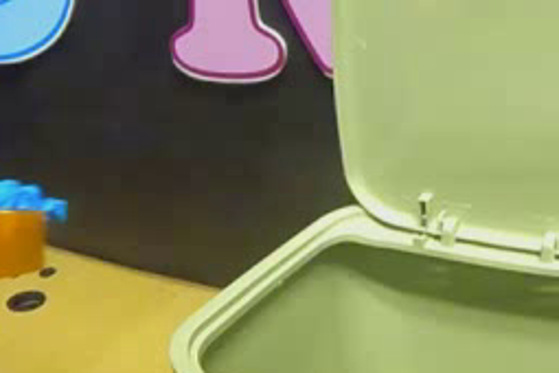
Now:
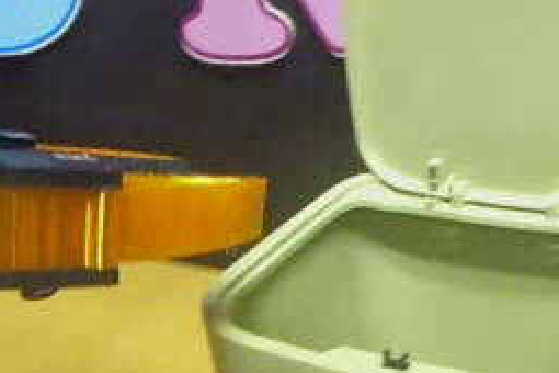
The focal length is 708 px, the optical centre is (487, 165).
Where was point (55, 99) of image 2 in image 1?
[49, 110]
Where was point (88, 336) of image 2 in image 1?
[85, 341]
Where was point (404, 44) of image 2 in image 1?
[395, 71]
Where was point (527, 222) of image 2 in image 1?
[520, 263]
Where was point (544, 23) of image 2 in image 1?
[544, 54]
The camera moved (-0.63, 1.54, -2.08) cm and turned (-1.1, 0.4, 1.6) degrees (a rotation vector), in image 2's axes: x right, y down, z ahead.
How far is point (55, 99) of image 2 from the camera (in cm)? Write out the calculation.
In image 1: (49, 110)
Lens distortion: too large to triangulate
Depth by eye ≈ 64.6 cm
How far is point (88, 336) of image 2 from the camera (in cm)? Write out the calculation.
In image 1: (85, 341)
Lens distortion: too large to triangulate
Depth by eye ≈ 64.3 cm
